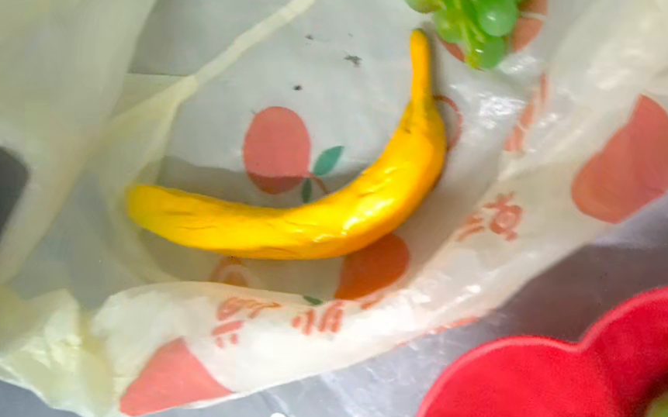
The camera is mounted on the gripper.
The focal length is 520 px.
The surface at (410,353) lies at roughly 0.261 metres from the camera.
The surface at (15,174) lies at roughly 0.246 metres from the camera.
The surface at (162,322) lies at roughly 0.250 metres from the camera.
